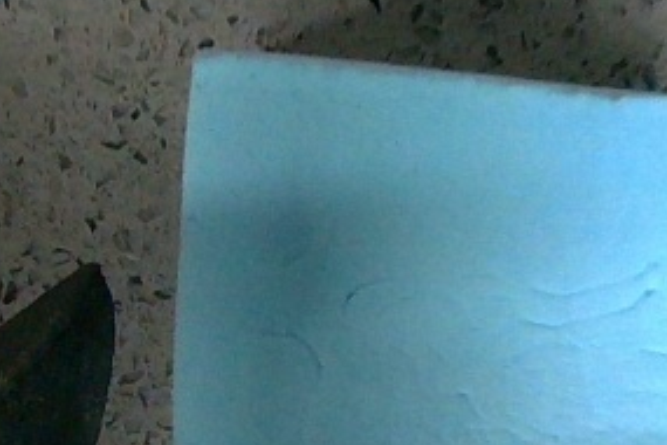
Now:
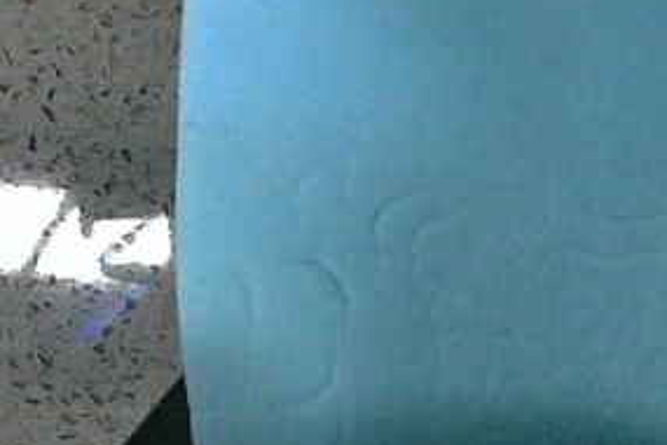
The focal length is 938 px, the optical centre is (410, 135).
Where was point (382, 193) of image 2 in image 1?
moved
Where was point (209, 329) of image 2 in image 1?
moved
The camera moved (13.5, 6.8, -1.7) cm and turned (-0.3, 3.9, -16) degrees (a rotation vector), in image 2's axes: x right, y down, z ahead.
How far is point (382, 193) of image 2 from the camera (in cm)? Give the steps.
Same point in image 1: it moved, so can't triangulate
Depth ~ 6.2 cm
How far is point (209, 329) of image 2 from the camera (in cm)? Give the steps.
Same point in image 1: it moved, so can't triangulate
Depth ~ 6.5 cm
